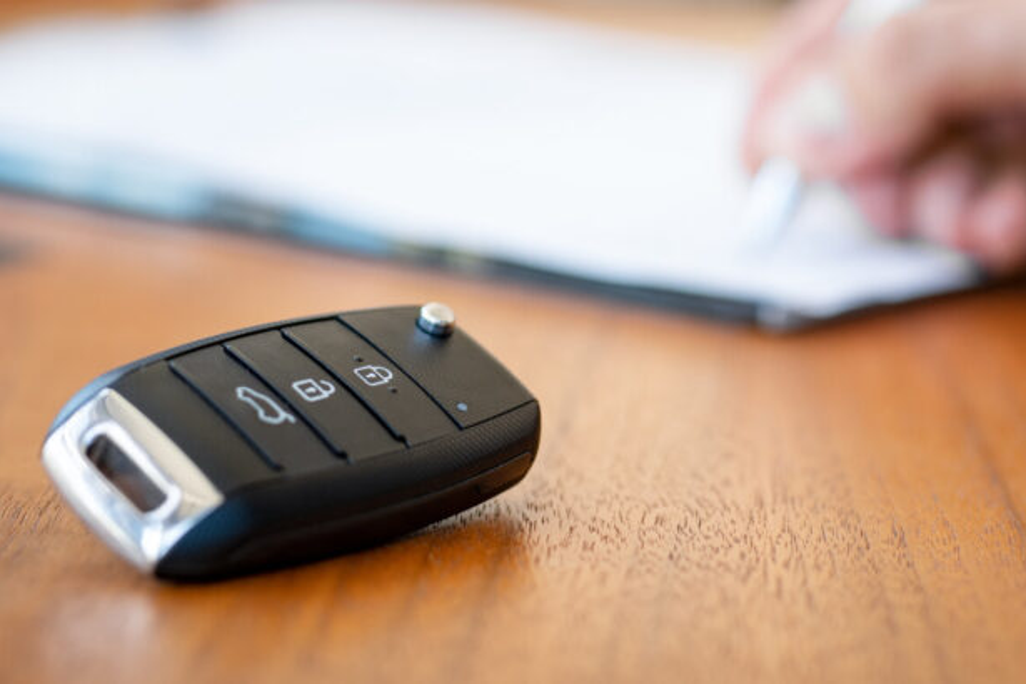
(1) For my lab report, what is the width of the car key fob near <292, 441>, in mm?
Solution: The estimated width of the car key fob near <292, 441> is 32 mm.
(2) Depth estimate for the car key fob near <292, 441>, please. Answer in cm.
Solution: In camera coordinates, the car key fob near <292, 441> has a depth of 24.9 cm.
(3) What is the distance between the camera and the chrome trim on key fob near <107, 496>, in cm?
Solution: The estimated depth of the chrome trim on key fob near <107, 496> from the camera is 24.5 cm.
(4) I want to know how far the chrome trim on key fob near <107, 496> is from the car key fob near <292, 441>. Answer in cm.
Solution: Between the chrome trim on key fob near <107, 496> and the car key fob near <292, 441>, the distance is 2.5 cm.
